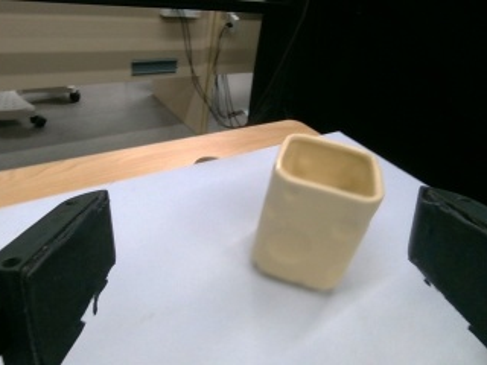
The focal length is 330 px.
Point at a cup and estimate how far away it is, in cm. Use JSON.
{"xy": [318, 212], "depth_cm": 24.3}
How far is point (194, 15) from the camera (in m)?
1.390
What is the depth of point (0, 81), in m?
1.166
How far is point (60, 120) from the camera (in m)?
1.692
